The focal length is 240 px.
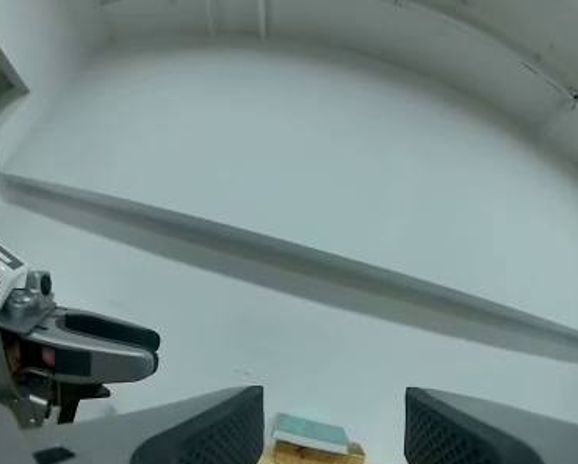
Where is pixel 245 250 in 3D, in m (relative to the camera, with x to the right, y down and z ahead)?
(-0.187, 0.074, 1.016)

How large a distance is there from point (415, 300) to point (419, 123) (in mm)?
983

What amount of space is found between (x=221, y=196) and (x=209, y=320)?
48.7 centimetres

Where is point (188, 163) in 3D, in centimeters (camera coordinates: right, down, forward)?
(-44.0, -30.2, 103.3)

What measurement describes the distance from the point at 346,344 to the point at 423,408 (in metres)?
0.858

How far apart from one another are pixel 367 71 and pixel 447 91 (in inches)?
23.50

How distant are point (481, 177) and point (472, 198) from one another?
193 mm

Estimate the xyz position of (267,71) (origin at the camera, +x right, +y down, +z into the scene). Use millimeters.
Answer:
(-158, -979, 1363)

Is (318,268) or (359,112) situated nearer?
(318,268)

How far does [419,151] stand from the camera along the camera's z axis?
1.078m

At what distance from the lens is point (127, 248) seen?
3.411ft

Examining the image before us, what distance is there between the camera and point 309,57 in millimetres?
1458

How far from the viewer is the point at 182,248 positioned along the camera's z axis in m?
1.030

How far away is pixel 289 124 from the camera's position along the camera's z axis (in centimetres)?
113.3

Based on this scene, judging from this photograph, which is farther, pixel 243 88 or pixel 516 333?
pixel 243 88

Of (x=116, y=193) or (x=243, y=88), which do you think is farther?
(x=243, y=88)

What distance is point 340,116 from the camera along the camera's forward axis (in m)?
1.170

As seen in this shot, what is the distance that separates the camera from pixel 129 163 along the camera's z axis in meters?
1.054

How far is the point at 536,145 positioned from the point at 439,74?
3.067ft

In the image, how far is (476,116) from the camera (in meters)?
1.279

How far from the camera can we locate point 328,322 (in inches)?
34.45
